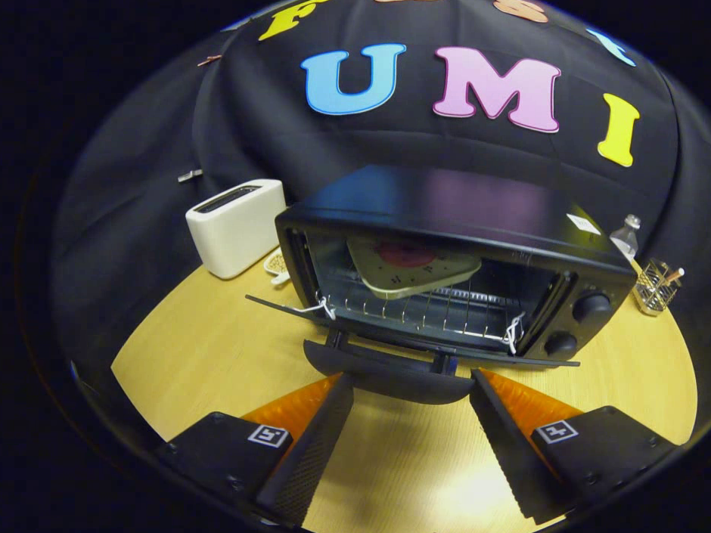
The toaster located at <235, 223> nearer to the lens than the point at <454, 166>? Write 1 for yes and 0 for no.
1
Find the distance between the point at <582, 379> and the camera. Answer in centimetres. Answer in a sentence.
Along the camera's viewing axis, the point at <582, 379> is 18 cm out.
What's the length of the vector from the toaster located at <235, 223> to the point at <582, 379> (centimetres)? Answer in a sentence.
As the crow flies, the toaster located at <235, 223> to the point at <582, 379> is 64 cm.
